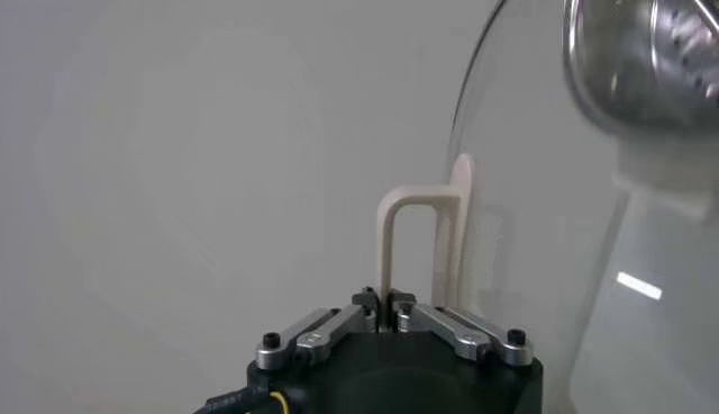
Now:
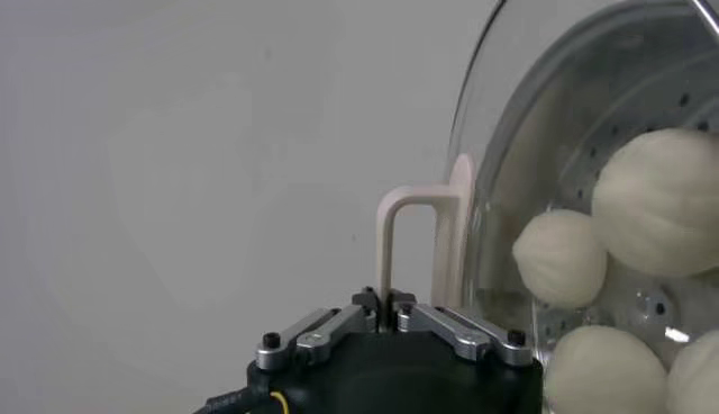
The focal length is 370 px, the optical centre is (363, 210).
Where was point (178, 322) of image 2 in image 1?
[231, 152]
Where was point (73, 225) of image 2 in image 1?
[127, 41]
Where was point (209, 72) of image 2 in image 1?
out of view
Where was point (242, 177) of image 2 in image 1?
out of view
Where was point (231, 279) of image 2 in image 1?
[289, 100]
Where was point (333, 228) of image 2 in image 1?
[398, 39]
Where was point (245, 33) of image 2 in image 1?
out of view
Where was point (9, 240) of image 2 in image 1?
[64, 59]
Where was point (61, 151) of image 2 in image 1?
out of view
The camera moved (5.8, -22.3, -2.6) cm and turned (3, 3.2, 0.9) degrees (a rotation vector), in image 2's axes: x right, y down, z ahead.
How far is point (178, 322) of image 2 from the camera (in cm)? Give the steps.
Match in image 1: (231, 152)
Lens distortion: small
Without the rotation = (231, 152) rotated by (-3, -3.2, -0.9) degrees = (207, 173)
Shift in y = 173 - 322 = -149 px
Pixels from centre = 173 - 210 = -37 px
Depth = (focal length * move down - pixels from centre * move ahead) / shift = (370 * (-22.3) - (-37) * (-2.6)) / (-149) = (-8251 - 96.2) / (-149) = -8347.2 / (-149) = 56.0 cm
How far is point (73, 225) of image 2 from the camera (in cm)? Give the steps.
Match in image 1: (127, 41)
Lens distortion: small
Without the rotation = (127, 41) rotated by (-3, -3.2, -0.9) degrees = (100, 62)
Shift in y = 62 - 225 = -163 px
Pixels from centre = 62 - 210 = -148 px
Depth = (focal length * move down - pixels from centre * move ahead) / shift = (370 * (-22.3) - (-148) * (-2.6)) / (-163) = (-8251 - 384.8) / (-163) = -8635.8 / (-163) = 53.0 cm
